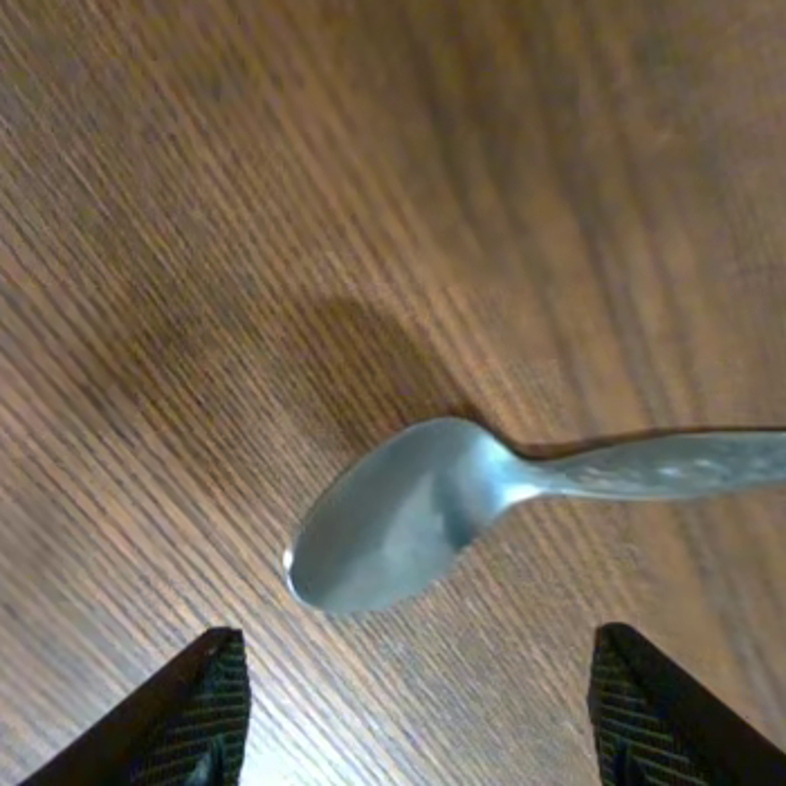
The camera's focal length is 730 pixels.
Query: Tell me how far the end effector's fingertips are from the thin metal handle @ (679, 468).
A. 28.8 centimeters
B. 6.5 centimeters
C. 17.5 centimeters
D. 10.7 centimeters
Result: B. 6.5 centimeters
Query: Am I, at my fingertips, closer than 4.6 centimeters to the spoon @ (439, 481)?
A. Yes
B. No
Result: A. Yes
